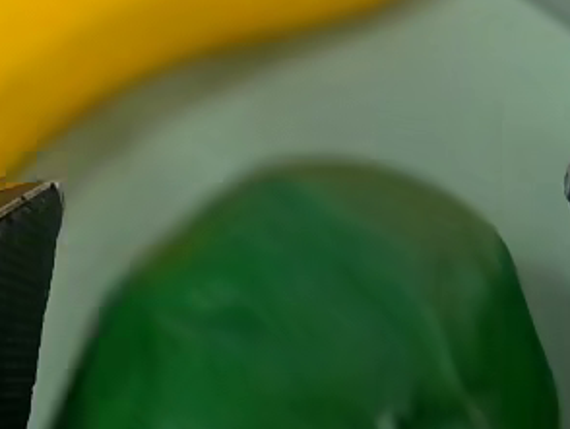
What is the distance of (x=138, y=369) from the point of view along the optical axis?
78mm

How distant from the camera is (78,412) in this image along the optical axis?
79mm

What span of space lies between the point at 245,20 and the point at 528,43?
56 mm

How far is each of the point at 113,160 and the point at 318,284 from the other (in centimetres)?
8.0

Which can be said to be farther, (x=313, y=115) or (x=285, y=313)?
(x=313, y=115)

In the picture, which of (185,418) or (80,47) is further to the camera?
(80,47)

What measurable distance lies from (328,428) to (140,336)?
0.071 feet

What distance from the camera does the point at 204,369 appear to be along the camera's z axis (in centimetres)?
7.5

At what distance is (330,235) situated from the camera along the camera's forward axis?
8.7 centimetres

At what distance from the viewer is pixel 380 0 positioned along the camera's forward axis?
0.524 feet

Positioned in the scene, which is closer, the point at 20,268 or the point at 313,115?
the point at 20,268

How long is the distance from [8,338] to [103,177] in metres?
0.074

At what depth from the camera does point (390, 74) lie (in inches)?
5.94

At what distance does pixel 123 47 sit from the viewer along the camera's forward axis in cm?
14.0

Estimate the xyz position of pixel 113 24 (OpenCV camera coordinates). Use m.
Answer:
(-0.032, -0.035, 0.139)

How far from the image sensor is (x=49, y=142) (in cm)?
15.4

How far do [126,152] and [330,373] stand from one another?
0.088m

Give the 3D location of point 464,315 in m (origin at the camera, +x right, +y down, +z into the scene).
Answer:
(0.020, 0.011, 0.086)

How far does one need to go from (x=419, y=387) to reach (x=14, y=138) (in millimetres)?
91

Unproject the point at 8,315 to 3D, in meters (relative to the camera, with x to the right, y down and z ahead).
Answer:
(-0.028, 0.010, 0.078)

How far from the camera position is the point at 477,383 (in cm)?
8.1
